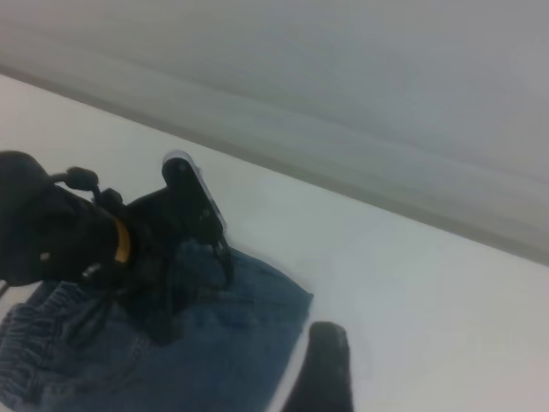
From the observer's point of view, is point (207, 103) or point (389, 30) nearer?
point (389, 30)

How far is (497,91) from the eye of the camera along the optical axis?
1.870 ft

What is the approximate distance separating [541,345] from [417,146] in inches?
10.13

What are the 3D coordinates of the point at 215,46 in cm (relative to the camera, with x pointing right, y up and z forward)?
(-6.7, 18.2, 66.2)

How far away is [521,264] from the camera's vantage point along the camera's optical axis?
0.662 metres

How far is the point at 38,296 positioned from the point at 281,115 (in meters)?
0.351

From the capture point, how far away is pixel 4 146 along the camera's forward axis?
731mm

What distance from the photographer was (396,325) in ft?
2.070

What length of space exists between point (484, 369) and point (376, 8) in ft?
1.255

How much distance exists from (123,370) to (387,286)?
0.965 feet

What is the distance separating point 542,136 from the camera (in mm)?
602

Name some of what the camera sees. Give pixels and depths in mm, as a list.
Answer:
- plain pale grey wall [359, 59]: 599 mm

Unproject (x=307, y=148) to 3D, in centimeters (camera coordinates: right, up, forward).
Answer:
(4.3, 7.6, 76.3)

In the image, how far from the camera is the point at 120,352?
0.580 metres

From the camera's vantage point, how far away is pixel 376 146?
28.15 inches

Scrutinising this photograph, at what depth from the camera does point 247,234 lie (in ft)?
2.228

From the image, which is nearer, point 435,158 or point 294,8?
point 294,8
